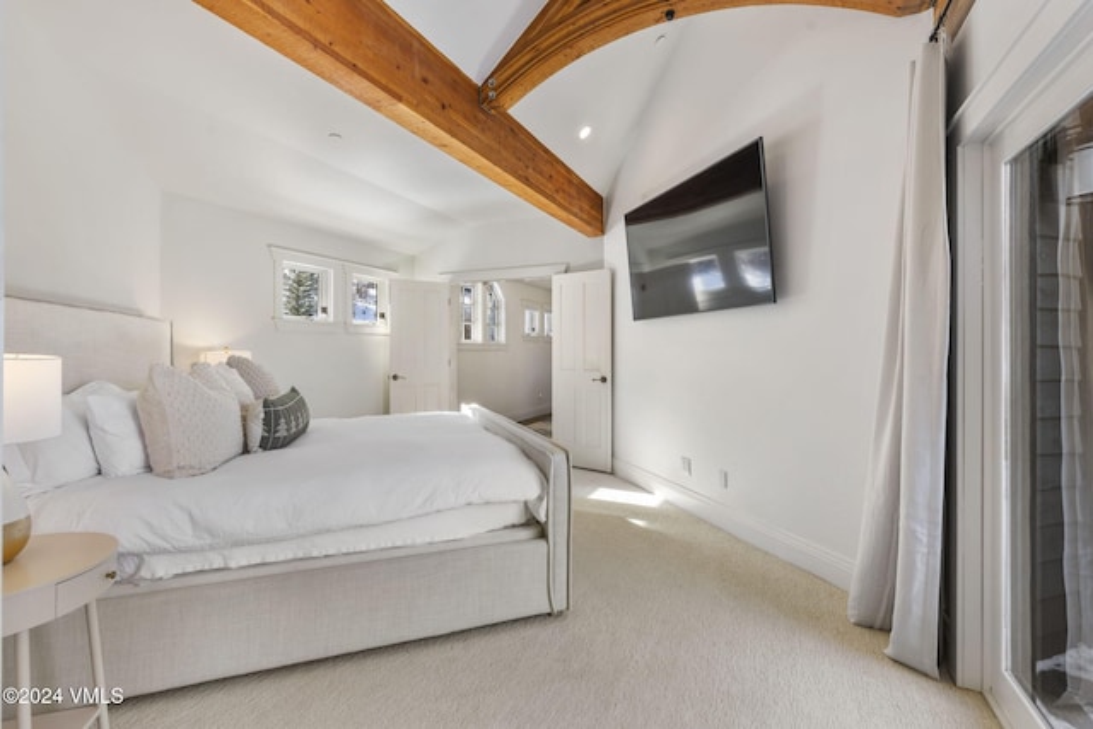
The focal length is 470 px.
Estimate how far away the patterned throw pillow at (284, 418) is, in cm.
216.0
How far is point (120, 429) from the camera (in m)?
1.705
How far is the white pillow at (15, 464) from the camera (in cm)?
152.5
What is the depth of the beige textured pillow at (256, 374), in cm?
267.6
